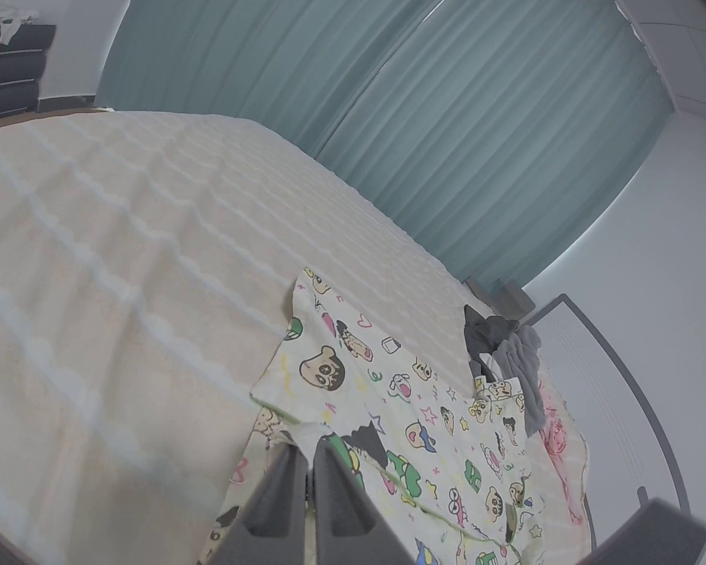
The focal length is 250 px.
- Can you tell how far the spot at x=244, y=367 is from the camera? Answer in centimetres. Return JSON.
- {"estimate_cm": 17.5}
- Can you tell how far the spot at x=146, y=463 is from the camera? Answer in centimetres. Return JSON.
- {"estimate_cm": 8.4}
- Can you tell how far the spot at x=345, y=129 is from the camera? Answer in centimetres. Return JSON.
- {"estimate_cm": 125.2}
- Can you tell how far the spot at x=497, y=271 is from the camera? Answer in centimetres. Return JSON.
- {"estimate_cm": 174.6}
